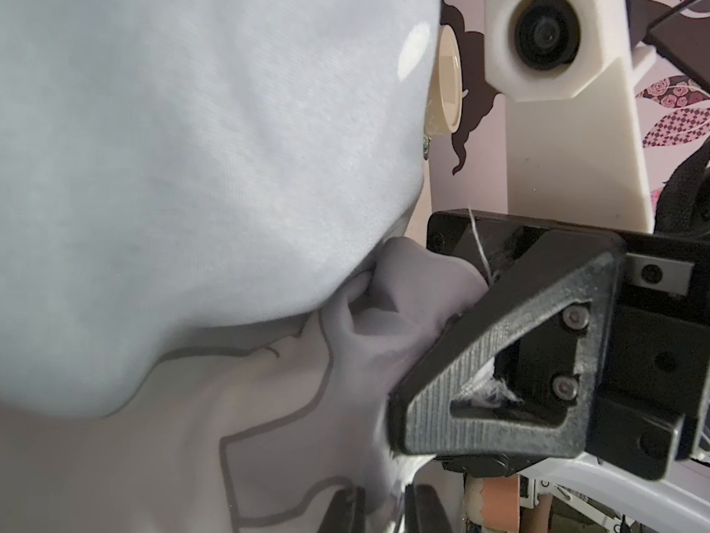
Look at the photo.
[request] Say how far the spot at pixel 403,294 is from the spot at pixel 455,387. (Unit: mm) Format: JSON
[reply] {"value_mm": 27}
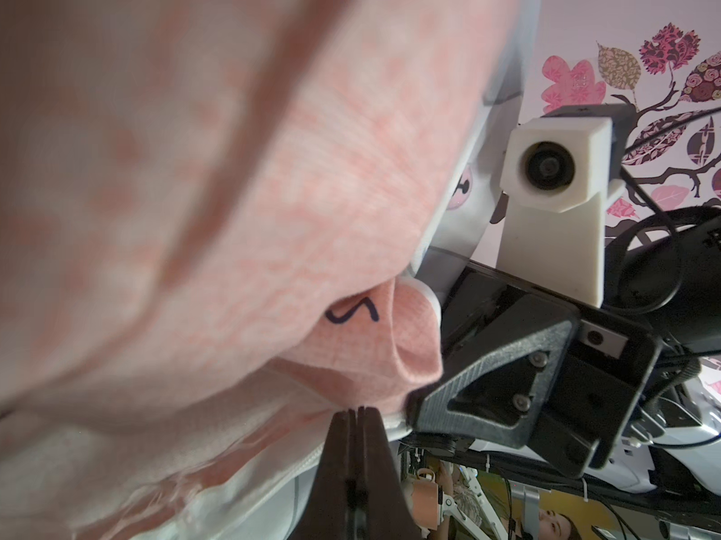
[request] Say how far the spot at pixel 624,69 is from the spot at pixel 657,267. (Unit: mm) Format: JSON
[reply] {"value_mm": 610}
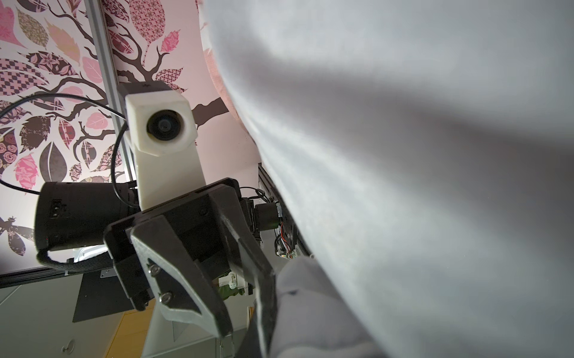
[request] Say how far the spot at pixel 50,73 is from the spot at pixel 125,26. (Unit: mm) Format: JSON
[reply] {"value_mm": 227}
